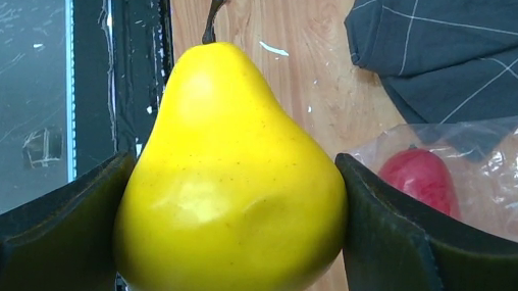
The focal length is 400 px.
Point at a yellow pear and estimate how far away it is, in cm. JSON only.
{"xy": [230, 217], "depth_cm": 9.9}
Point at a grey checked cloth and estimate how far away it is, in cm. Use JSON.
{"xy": [464, 18], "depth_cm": 32.4}
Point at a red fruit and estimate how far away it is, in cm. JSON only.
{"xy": [416, 172], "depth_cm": 28.7}
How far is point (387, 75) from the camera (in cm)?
34.1
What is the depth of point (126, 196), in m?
0.114
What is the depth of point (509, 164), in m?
0.318
